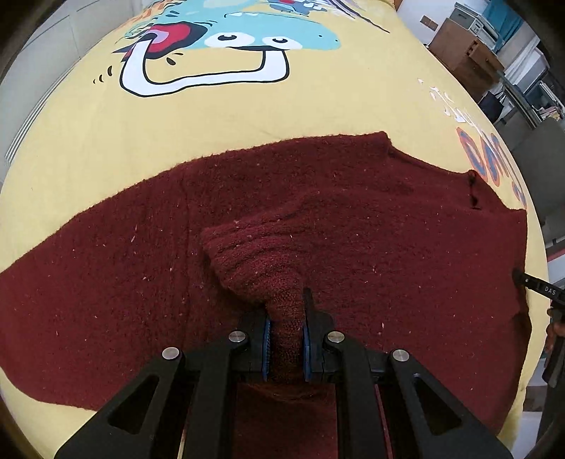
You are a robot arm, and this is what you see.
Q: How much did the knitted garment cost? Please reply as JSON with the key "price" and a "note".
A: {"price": null, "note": "The photo doesn't show what the garment cost, so I can't tell."}
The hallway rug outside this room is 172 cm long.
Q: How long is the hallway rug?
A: 172 cm
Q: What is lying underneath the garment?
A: The garment is lying on a pale yellow surface printed with cartoon pictures.
Q: What distance separates the dark red knitted sweater at (388,247) from the camera, in centimeters?
A: 13.9 centimeters
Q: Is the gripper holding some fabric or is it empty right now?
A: Holding some fabric
Q: What is the direct line distance between the dark red knitted sweater at (388,247) and the yellow printed sheet at (247,113), in centimeters?
A: 16.5 centimeters
